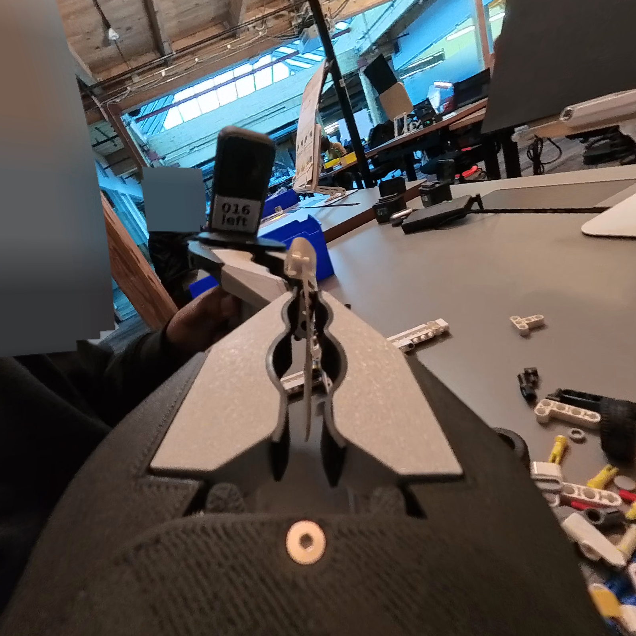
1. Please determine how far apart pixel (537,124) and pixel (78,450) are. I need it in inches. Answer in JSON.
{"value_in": 23.3}
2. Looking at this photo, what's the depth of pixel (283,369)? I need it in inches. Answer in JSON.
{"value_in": 4.1}
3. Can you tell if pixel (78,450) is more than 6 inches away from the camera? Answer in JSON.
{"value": true}
